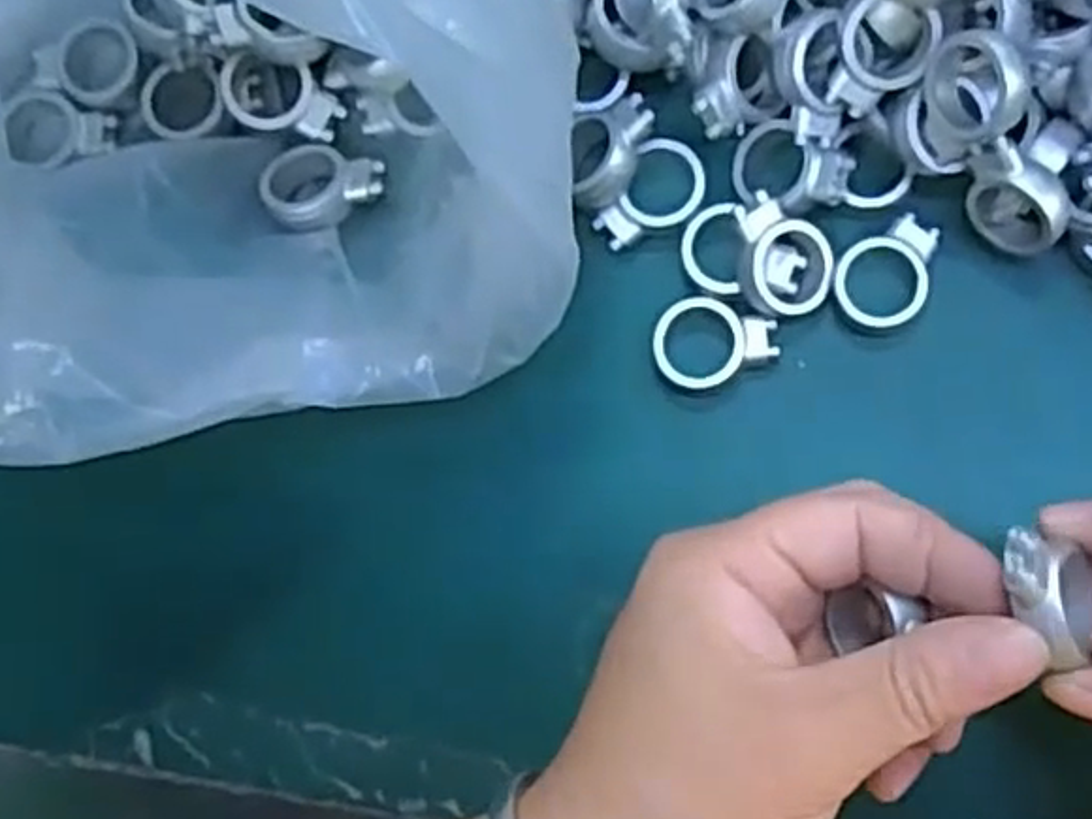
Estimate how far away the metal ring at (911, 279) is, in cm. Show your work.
Opposite edges: (897, 219), (897, 329)
Real size ~ 3.0 cm
Size in the image = 329 - 219 = 110 px
Focal length ~ 1200 px
Depth = focal length * real size / size in the image = 1200 * 3.0 / 110 = 32.7 cm
